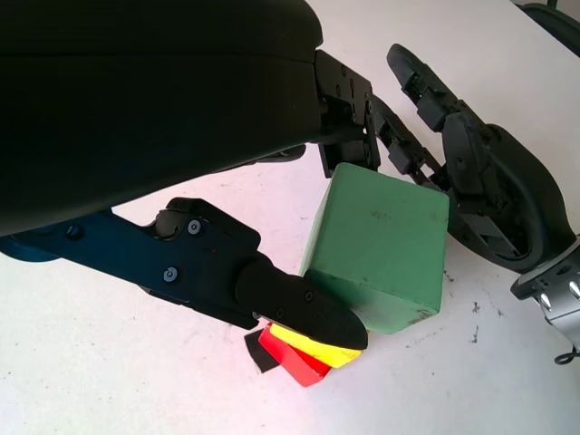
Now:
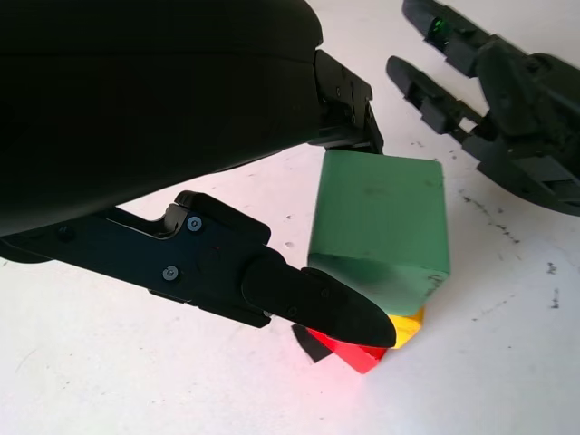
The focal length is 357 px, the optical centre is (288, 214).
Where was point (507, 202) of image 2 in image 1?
[448, 244]
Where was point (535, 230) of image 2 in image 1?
[467, 272]
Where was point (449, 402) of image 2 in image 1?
[376, 418]
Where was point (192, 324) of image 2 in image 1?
[148, 325]
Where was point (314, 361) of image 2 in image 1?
[262, 371]
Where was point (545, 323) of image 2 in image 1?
[464, 355]
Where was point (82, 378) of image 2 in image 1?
[25, 369]
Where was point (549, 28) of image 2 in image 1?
[502, 93]
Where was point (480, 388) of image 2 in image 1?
[404, 407]
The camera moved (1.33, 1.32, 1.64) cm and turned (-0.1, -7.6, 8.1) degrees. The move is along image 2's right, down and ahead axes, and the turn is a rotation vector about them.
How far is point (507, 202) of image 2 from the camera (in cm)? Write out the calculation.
Match in image 1: (448, 244)
Lens distortion: small
With the camera's turn undone = (448, 244) rotated by (0.1, 7.6, -8.1) degrees = (512, 218)
Parallax in y = 218 - 202 = 16 px
Pixels from centre = 218 - 214 = 4 px
Depth = (focal length * move down - pixels from centre * move ahead) / parallax = (357 * 1.32 - 4 * 1.64) / 16 = (471.24 - 6.56) / 16 = 464.68 / 16 = 29.0 cm
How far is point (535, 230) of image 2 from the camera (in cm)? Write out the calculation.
Match in image 1: (467, 272)
Lens distortion: small
With the camera's turn undone = (467, 272) rotated by (0.1, 7.6, -8.1) degrees = (538, 245)
Parallax in y = 245 - 230 = 15 px
Pixels from centre = 245 - 214 = 31 px
Depth = (focal length * move down - pixels from centre * move ahead) / parallax = (357 * 1.32 - 31 * 1.64) / 15 = (471.24 - 50.84) / 15 = 420.4 / 15 = 28.0 cm
